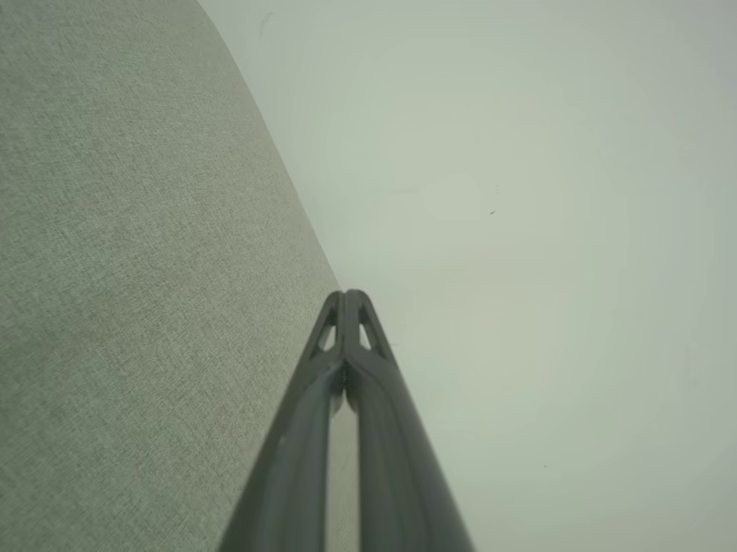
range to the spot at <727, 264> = 21.9 inches.
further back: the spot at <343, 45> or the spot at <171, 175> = The spot at <343, 45>.
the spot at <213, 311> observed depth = 10.0 inches.
